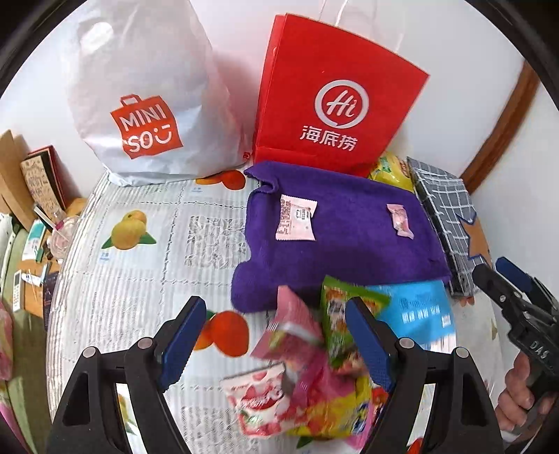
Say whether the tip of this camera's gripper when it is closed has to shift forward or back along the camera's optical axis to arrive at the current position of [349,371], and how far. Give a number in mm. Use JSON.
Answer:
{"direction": "forward", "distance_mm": 33}

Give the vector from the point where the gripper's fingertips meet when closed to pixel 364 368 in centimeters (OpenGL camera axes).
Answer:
(8.2, -8.1, -3.1)

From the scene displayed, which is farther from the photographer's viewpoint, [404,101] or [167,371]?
[404,101]

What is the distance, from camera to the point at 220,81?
228mm

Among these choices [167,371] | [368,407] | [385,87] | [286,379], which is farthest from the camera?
[385,87]

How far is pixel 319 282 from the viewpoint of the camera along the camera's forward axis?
0.24 meters

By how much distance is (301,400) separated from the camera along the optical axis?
0.17 m

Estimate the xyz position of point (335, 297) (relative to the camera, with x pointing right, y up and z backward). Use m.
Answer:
(0.060, -0.055, -0.205)

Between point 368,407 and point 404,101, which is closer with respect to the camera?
point 368,407

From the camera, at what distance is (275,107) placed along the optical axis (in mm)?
263

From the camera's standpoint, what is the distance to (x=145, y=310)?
8.01 inches

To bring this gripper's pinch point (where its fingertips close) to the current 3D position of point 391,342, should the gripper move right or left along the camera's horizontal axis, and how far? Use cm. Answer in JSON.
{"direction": "right", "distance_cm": 4.7}

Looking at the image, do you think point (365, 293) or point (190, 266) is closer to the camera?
point (365, 293)

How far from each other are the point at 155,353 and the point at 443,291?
33.5 centimetres

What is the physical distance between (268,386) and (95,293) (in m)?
0.23

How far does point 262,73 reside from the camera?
0.29 metres

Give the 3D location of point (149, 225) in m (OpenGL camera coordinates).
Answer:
(-0.175, 0.024, -0.260)

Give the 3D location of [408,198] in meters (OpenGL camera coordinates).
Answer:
(0.277, 0.091, -0.378)

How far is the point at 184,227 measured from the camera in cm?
27.1

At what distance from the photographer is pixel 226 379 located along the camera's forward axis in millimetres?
186

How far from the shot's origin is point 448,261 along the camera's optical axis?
31.9 cm

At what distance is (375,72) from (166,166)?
0.33 meters

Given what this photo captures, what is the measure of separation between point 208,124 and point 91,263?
0.804 ft

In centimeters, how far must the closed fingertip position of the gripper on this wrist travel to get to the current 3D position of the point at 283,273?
10.3

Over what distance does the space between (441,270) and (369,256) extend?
6.03 inches

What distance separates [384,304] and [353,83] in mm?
288

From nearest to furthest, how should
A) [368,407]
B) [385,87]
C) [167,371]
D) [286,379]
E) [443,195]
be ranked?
[167,371] < [368,407] < [286,379] < [385,87] < [443,195]
